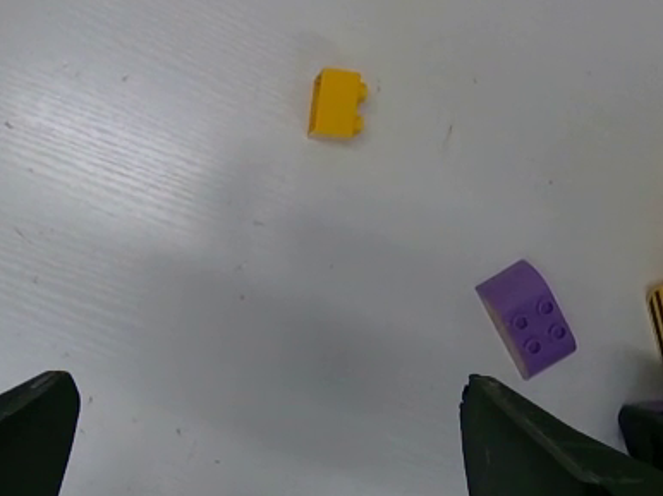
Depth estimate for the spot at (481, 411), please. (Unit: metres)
0.127 m.
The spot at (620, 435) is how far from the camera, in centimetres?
40.8 cm.
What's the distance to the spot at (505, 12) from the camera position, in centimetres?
37.7 cm.
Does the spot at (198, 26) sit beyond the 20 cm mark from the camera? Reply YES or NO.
YES.
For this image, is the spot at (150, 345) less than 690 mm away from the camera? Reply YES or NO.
YES.
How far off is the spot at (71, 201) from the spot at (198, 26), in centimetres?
11.2 cm.
